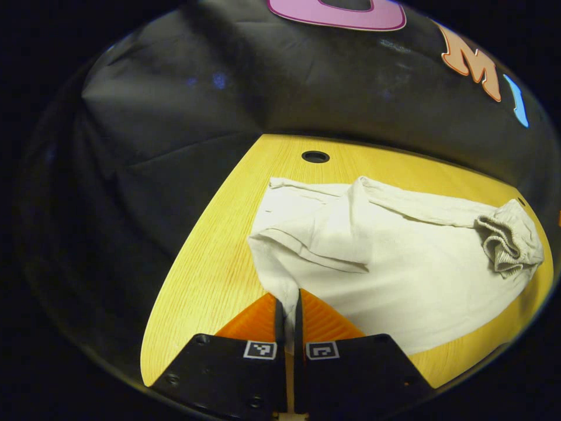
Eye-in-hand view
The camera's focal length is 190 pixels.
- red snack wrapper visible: NO.
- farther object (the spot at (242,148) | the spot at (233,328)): The spot at (242,148).
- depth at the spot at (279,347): 0.065m.
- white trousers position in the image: (385,258)
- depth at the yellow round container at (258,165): No yellow round container in this image.
